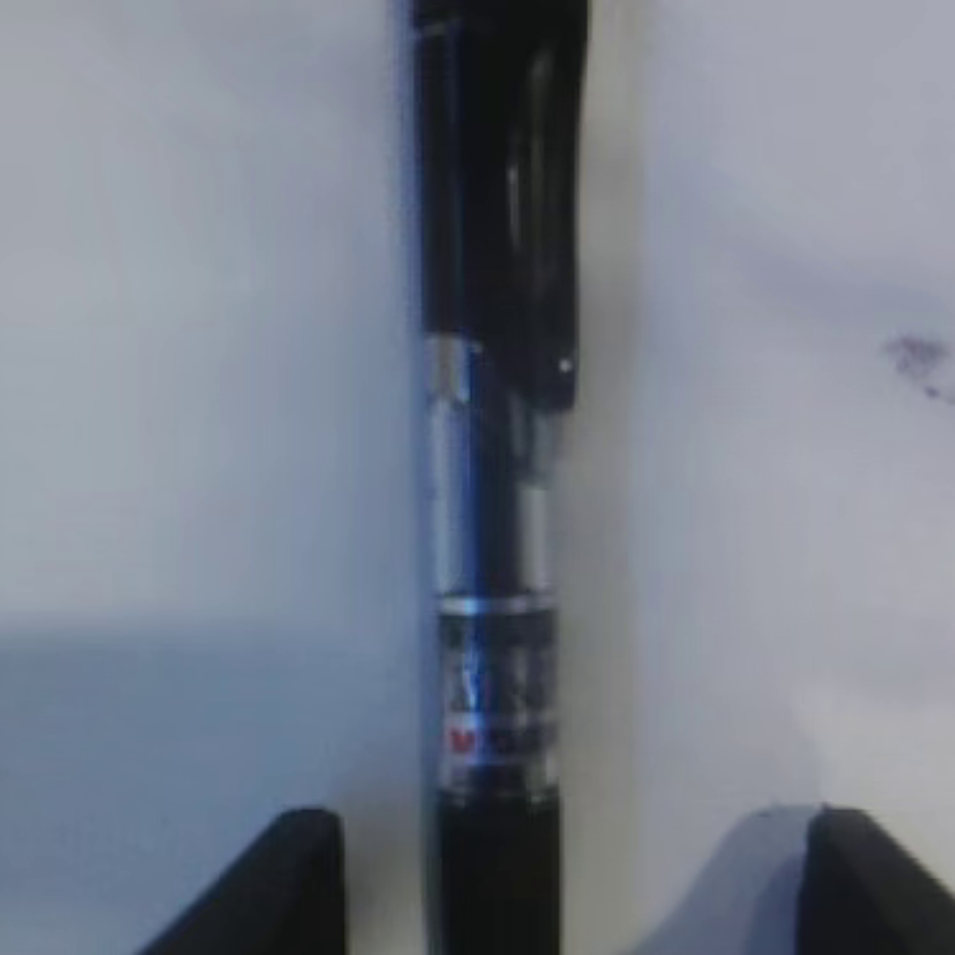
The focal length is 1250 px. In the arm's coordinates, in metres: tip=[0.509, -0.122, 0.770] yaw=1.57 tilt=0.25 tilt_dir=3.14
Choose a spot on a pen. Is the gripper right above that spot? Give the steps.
Pen: pixel (496, 739)
Where the gripper would land: (571, 904)
Offset right in the image ≈ -0.006 m
Offset up in the image ≈ 0.019 m
Image right, in the arm's axes = (cos(yaw), sin(yaw)) = (cos(1.57), sin(1.57)) = (0.001, 1.000)
Image up, in the arm's axes = (-sin(yaw), cos(yaw)) = (-1.000, 0.001)
Move = offset right × image right + offset up × image up = -0.006 × (0.001, 1.000) + 0.019 × (-1.000, 0.001) = (-0.019, -0.006) m
New position = tip + move = (0.509, -0.122) + (-0.019, -0.006) = (0.490, -0.128) m
Length of the move = √((-0.019)² + (-0.006)²) = 0.01992 m
Lined up (within 0.02 m)? 0.01992 < 0.02, so yes
